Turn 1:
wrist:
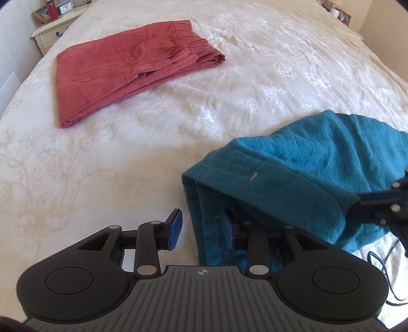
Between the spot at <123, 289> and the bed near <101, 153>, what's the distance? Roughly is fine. Approx. 19 centimetres.
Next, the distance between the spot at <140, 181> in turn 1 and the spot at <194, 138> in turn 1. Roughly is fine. Approx. 8 centimetres.
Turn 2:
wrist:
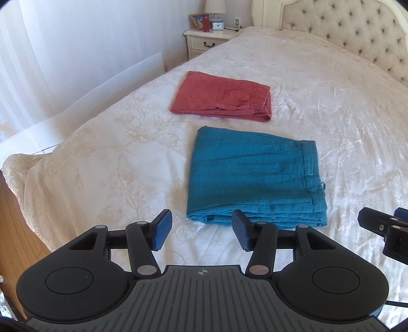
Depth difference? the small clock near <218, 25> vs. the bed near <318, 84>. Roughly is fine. Approx. 66 centimetres.
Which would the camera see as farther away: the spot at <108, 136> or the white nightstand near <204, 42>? The white nightstand near <204, 42>.
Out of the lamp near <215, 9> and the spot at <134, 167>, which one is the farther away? The lamp near <215, 9>.
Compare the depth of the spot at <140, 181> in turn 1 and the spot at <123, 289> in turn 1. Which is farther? The spot at <140, 181> in turn 1.
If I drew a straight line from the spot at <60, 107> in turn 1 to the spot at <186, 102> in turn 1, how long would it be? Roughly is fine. Approx. 19 centimetres.
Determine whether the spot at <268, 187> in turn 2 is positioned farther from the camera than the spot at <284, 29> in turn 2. No.
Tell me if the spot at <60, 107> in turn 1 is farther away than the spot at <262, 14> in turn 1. No.
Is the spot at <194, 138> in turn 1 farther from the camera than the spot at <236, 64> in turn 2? No.
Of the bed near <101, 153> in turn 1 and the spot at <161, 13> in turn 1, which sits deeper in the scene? The spot at <161, 13> in turn 1.
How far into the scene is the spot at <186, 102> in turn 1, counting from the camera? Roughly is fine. Approx. 26 centimetres.
